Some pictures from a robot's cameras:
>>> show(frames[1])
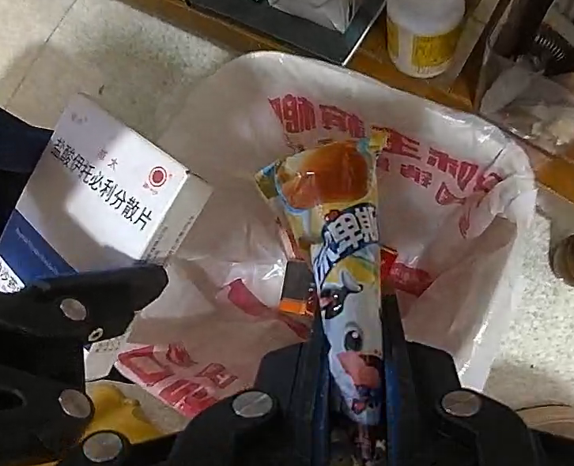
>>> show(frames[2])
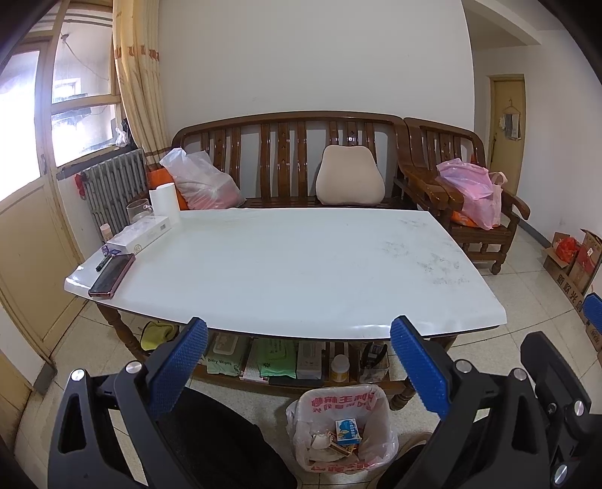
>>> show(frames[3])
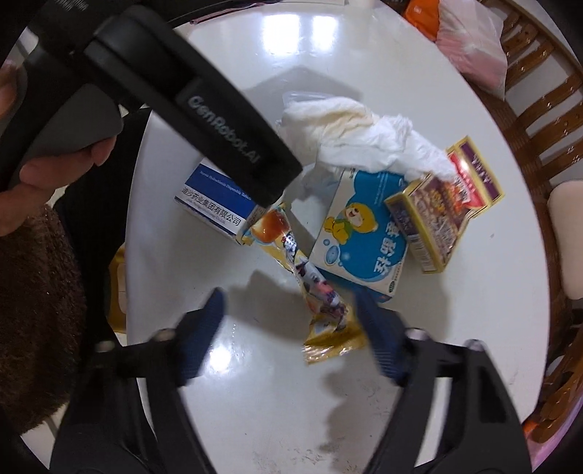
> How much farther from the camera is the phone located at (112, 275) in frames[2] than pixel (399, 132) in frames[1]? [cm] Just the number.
11.2
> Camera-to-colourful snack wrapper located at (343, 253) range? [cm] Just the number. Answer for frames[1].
10.5
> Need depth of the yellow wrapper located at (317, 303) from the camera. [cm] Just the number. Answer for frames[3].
11.3
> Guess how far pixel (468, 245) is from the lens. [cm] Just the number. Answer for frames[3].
15.1
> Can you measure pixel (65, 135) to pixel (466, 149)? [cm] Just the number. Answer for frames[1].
21.9
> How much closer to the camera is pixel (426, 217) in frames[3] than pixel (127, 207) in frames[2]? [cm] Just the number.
51.1
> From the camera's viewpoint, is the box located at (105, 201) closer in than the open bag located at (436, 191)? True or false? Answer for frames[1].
True.
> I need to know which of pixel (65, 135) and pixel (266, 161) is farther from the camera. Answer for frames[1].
pixel (266, 161)
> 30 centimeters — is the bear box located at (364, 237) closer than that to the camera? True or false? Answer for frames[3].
True.
